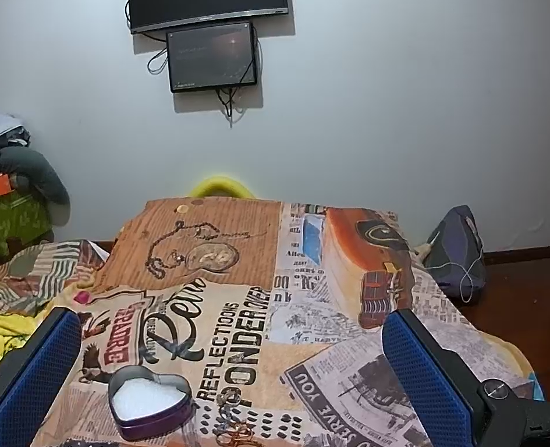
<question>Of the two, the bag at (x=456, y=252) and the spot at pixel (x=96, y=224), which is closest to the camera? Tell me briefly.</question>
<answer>Pretty sure it's the bag at (x=456, y=252).</answer>
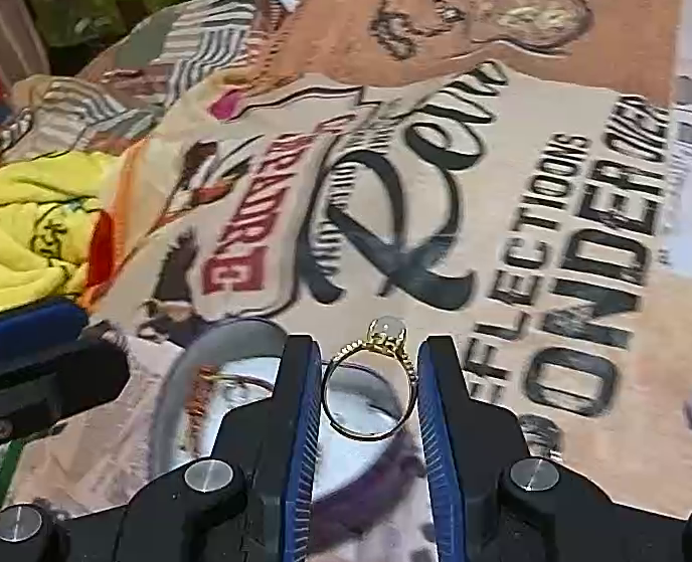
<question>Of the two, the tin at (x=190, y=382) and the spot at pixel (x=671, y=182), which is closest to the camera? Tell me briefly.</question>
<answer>Pretty sure it's the tin at (x=190, y=382).</answer>
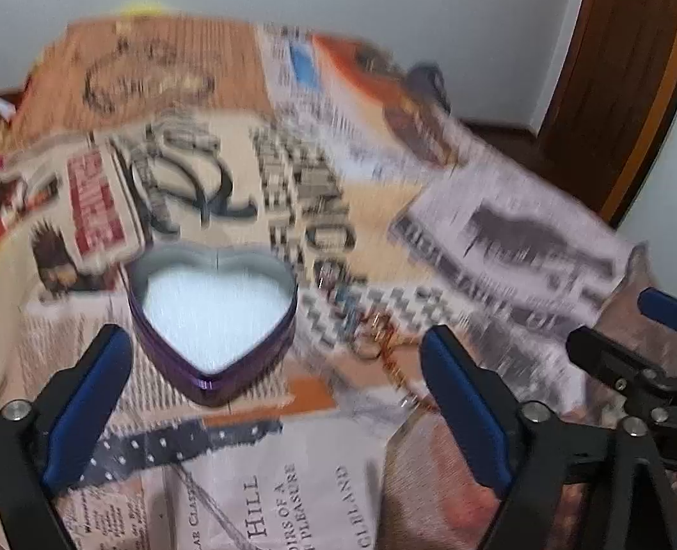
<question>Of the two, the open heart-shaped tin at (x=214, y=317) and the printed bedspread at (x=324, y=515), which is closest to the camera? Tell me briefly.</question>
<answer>Pretty sure it's the printed bedspread.</answer>
